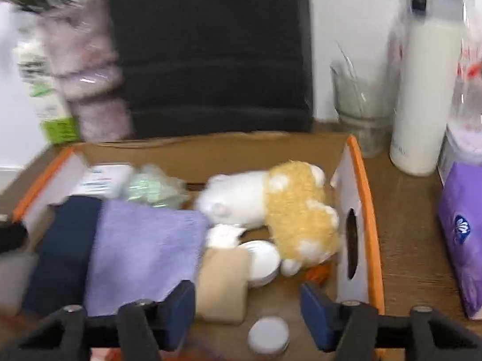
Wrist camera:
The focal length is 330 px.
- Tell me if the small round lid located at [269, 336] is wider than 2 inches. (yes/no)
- no
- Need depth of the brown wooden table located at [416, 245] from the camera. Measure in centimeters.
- 28.3 centimeters
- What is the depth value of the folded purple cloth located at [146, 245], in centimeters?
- 27.4 centimeters
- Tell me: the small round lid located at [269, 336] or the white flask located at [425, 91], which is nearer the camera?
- the small round lid
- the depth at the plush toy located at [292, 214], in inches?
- 10.4 inches
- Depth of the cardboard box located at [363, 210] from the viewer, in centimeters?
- 23.6 centimeters
